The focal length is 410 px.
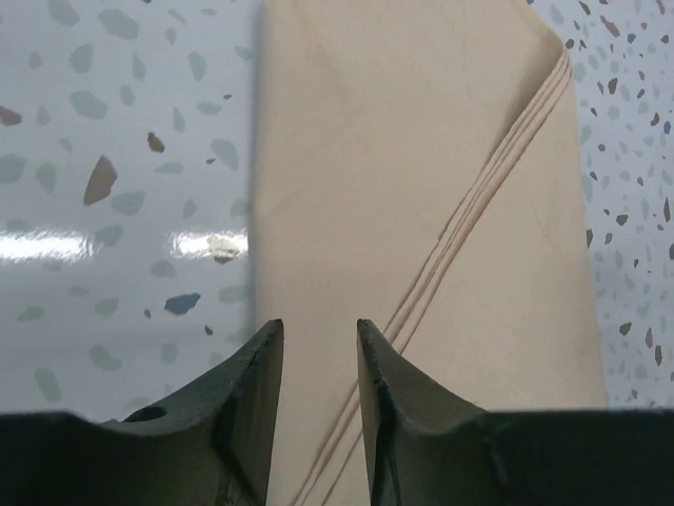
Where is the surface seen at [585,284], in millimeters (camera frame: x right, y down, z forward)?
(202, 23, 341)

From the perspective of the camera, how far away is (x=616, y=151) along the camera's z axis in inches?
15.90

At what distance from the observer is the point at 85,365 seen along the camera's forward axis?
0.697 feet

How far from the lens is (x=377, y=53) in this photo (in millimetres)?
294

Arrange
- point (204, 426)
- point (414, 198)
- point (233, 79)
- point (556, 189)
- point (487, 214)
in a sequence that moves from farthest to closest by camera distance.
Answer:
point (556, 189) → point (487, 214) → point (414, 198) → point (233, 79) → point (204, 426)

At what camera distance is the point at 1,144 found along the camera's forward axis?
20.2 cm

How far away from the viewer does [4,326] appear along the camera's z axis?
0.199 m

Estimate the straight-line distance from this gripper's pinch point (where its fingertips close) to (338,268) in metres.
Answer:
0.127

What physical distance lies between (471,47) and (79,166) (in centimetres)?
29.5

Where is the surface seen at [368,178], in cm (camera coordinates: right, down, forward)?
(1.7, -5.4, 28.6)

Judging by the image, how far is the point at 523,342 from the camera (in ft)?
1.015

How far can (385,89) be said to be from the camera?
29.5cm

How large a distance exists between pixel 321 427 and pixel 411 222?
0.153 metres

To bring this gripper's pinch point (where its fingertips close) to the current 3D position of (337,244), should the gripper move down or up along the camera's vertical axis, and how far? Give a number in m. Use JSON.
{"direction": "up", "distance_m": 0.033}

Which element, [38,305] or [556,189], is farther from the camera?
[556,189]

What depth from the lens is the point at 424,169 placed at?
306 mm

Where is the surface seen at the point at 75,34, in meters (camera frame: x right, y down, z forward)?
(-0.143, -0.119, 0.217)

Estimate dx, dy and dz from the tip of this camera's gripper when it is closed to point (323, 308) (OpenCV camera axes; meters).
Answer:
(-0.005, 0.009, 0.120)

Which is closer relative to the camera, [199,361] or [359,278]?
[199,361]

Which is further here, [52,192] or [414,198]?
[414,198]

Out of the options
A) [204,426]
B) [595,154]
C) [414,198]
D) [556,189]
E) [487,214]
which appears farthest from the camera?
[595,154]

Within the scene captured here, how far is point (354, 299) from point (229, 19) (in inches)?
7.62

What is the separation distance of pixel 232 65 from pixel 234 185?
74 millimetres

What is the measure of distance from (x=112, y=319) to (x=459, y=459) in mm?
226

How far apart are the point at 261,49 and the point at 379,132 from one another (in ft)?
0.310

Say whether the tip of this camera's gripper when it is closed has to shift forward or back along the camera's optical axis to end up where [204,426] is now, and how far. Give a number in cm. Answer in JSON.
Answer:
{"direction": "back", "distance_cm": 8.6}

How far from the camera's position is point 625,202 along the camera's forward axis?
40.6 cm
